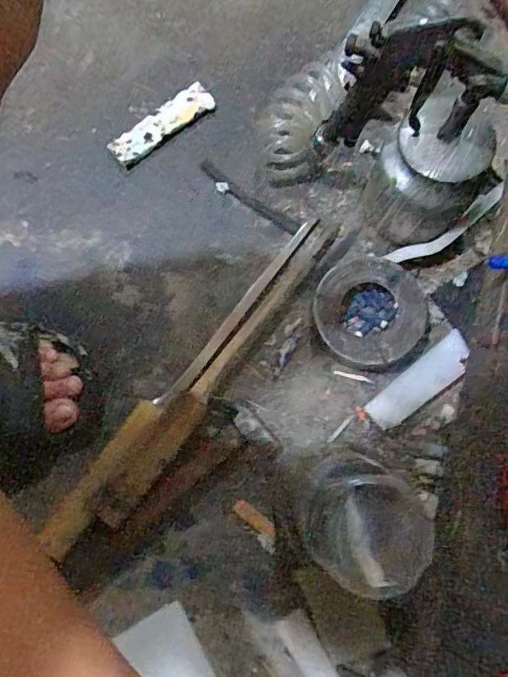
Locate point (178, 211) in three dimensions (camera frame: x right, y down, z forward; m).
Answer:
(-0.084, -0.141, 0.576)

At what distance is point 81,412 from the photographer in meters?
0.50

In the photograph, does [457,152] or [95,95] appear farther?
[95,95]

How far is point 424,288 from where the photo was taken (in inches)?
21.54

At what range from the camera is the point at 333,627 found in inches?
18.49

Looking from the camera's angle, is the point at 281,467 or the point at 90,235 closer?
the point at 281,467

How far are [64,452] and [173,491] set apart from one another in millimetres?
106

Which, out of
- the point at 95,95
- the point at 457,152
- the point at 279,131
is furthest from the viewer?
the point at 95,95

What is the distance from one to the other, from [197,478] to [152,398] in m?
0.09

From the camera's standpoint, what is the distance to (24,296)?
55.1 centimetres

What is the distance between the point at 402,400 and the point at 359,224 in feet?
0.65

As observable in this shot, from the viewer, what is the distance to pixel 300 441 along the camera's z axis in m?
0.52

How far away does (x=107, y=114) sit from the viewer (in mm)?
614

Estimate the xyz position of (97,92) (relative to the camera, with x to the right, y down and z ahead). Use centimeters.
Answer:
(-18.8, -29.6, 62.5)

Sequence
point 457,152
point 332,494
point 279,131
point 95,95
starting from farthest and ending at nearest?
1. point 95,95
2. point 279,131
3. point 332,494
4. point 457,152

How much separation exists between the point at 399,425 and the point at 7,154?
514mm

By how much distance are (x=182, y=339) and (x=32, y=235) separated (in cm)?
20.0

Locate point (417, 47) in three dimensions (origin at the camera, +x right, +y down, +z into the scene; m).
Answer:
(0.119, -0.213, 0.382)

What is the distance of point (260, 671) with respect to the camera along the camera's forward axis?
0.47 metres

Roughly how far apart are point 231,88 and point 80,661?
0.58 meters

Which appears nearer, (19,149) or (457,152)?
(457,152)

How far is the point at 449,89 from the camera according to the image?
40.9 centimetres

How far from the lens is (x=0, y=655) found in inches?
10.11
